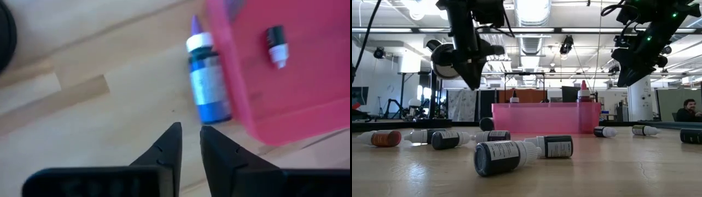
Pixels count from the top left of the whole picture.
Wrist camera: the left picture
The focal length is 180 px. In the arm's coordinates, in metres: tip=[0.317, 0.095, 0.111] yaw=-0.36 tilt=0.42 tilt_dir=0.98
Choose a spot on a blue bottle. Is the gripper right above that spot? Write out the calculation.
Blue bottle: pixel (208, 93)
Going straight down, the gripper lands at: (176, 120)
Offset right in the image ≈ 0.032 m
Offset up in the image ≈ 0.031 m
Image right, in the arm's axes = (cos(yaw), sin(yaw)) = (cos(-0.36), sin(-0.36)) = (0.936, -0.352)
Image up, in the arm's axes = (-sin(yaw), cos(yaw)) = (0.352, 0.936)
Move = offset right × image right + offset up × image up = 0.032 × (0.936, -0.352) + 0.031 × (0.352, 0.936) = (0.041, 0.018) m
Target = tip + move = (0.317, 0.095) + (0.041, 0.018) = (0.358, 0.113) m
Length of the move = √(0.041² + 0.018²) = 0.045 m
Lined up (within 0.02 m)? 0.045 ≥ 0.02, so no
